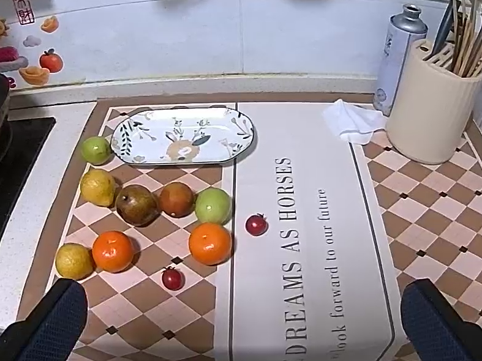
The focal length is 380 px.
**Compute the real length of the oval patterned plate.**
28.1 cm

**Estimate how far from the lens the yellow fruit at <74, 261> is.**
51.0 cm

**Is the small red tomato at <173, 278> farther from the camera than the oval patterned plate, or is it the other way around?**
the oval patterned plate

